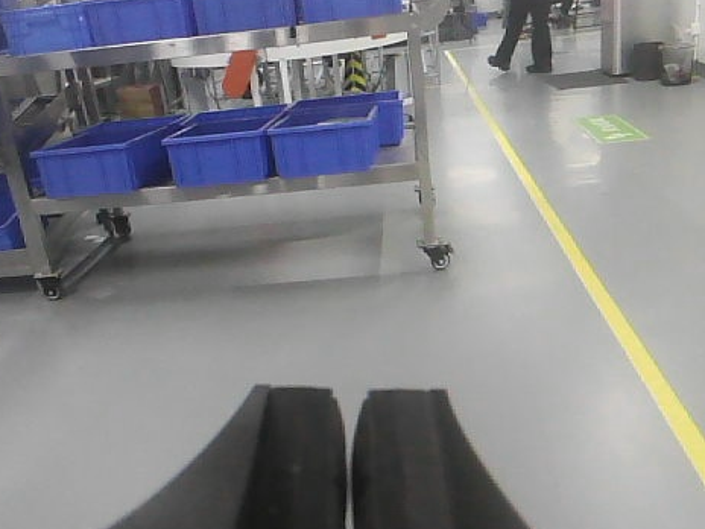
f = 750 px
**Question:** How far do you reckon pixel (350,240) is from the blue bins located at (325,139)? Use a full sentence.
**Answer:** The direct distance between pixel (350,240) and the blue bins located at (325,139) works out to 69.1 cm.

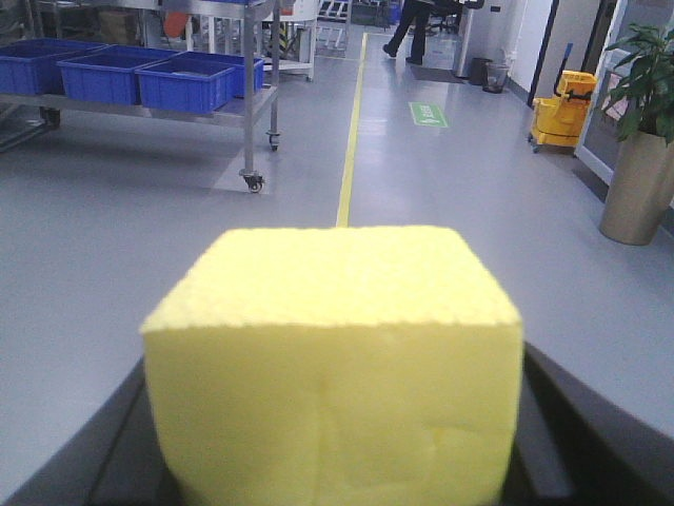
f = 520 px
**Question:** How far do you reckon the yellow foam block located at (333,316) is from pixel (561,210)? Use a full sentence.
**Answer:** The direct distance between the yellow foam block located at (333,316) and pixel (561,210) works out to 291.6 cm.

